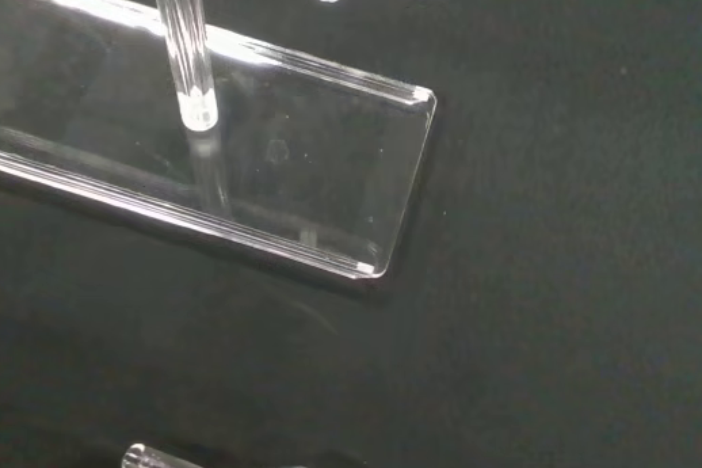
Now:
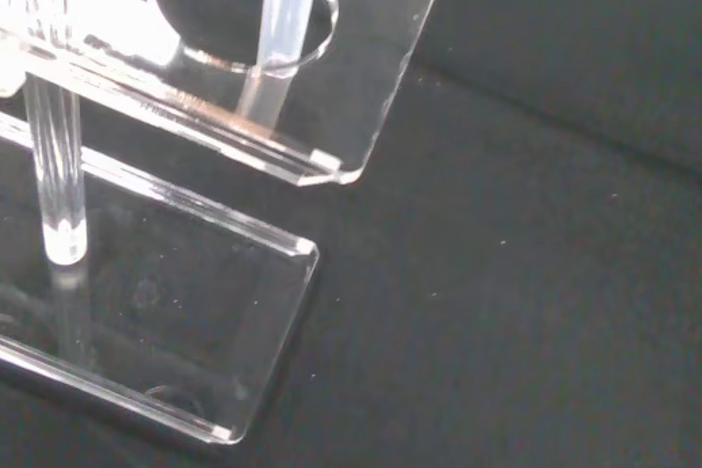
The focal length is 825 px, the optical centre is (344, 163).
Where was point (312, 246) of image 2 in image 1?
[429, 93]
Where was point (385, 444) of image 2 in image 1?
[520, 268]
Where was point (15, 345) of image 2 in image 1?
[167, 205]
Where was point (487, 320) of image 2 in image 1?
[611, 147]
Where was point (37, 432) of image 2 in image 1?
[199, 279]
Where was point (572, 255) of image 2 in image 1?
[696, 76]
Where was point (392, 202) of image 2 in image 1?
[503, 44]
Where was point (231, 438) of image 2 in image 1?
[374, 272]
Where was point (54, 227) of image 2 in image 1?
[187, 93]
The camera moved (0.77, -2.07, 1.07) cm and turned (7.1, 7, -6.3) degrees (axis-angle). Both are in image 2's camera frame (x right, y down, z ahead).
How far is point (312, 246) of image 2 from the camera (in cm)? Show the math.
Match in image 1: (429, 93)
Lens distortion: small
With the camera's turn undone = (429, 93) rotated by (-7.1, -7, 6.3) degrees = (329, 200)
Shift in y = 200 − 246 = -46 px
Pixels from centre = 200 − 163 = 37 px
Depth = (focal length × move down − pixels from centre × move ahead) ÷ shift = (825 × (-2.07) − 37 × 1.07) ÷ (-46) = (-1707.75 − 39.59) ÷ (-46) = -1747.34 ÷ (-46) = 38.0 cm
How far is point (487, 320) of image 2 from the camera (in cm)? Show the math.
Match in image 1: (611, 147)
Lens distortion: small
With the camera's turn undone = (611, 147) rotated by (-7.1, -7, 6.3) degrees = (500, 272)
Shift in y = 272 − 320 = -48 px
Pixels from centre = 272 − 163 = 109 px
Depth = (focal length × move down − pixels from centre × move ahead) ÷ shift = (825 × (-2.07) − 109 × 1.07) ÷ (-48) = (-1707.75 − 116.63) ÷ (-48) = -1824.38 ÷ (-48) = 38.0 cm
